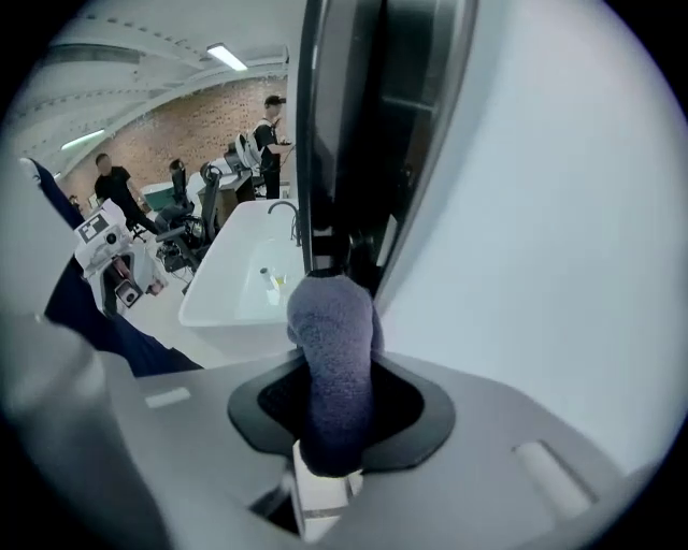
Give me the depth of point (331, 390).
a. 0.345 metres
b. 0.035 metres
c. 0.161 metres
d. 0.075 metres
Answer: d
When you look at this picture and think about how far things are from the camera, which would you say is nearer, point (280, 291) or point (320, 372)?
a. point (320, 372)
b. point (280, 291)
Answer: a
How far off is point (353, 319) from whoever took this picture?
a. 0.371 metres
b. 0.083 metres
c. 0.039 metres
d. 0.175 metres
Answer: b
